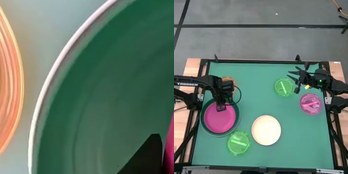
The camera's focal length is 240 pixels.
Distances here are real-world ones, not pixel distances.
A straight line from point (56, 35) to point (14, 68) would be 3 cm long.
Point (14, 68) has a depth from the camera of 15 cm.
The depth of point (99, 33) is 14 cm.
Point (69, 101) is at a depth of 15 cm.
